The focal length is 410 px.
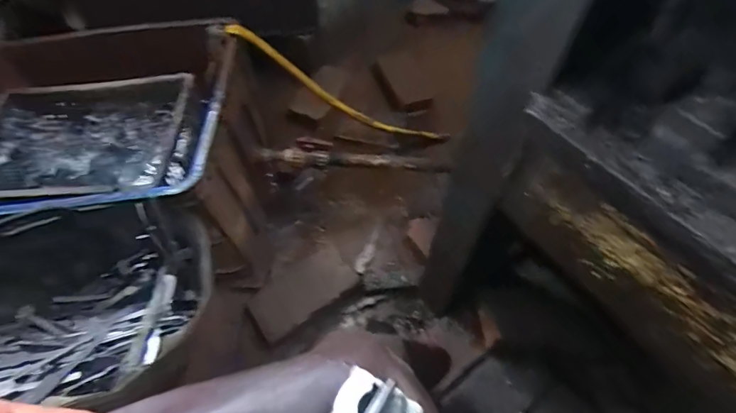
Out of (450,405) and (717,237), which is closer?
(717,237)

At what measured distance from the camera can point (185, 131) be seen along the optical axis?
0.936 meters

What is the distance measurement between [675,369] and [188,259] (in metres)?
0.893

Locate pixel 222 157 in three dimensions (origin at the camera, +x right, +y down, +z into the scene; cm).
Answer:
(-27.9, -9.3, 78.2)

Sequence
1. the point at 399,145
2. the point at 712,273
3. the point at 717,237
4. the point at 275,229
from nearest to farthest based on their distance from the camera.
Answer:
the point at 717,237
the point at 712,273
the point at 275,229
the point at 399,145

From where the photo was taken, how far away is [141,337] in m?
0.648

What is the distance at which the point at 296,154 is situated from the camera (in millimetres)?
970

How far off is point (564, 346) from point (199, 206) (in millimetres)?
747

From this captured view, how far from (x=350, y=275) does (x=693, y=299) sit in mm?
672

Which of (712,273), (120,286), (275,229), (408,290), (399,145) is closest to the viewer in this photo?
(712,273)

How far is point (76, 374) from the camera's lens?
0.620 meters

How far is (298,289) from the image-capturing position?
0.937 m

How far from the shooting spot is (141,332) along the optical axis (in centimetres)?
65.3

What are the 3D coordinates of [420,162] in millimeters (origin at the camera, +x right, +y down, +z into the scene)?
(129, -110, 1011)

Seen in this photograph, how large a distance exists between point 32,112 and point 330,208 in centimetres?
77.3

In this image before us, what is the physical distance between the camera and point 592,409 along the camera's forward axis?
2.538ft

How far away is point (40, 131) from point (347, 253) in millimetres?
825

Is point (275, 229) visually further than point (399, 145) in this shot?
No

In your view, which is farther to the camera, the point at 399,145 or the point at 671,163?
the point at 399,145

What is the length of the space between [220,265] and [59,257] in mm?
276

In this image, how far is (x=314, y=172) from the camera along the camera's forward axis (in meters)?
1.199

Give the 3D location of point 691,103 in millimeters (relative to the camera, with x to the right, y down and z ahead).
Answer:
(251, -80, 318)

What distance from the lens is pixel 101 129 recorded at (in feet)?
3.368
